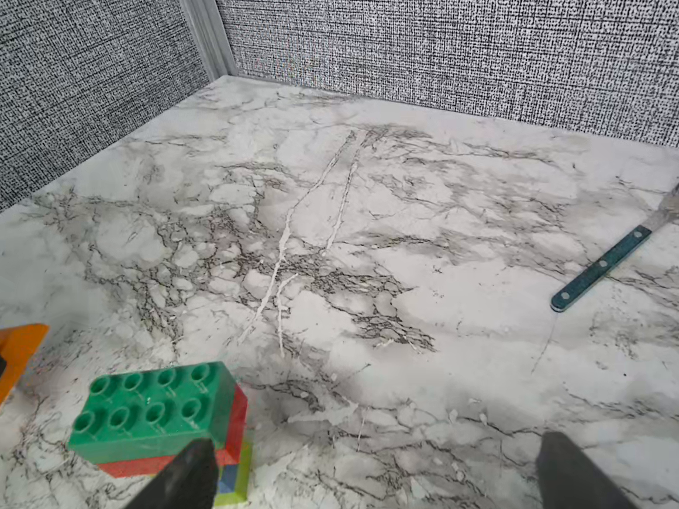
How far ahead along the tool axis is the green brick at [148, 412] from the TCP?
Roughly 2.4 in.
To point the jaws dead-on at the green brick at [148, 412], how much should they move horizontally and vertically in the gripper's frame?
4.0 in to the left, 2.2 in down.
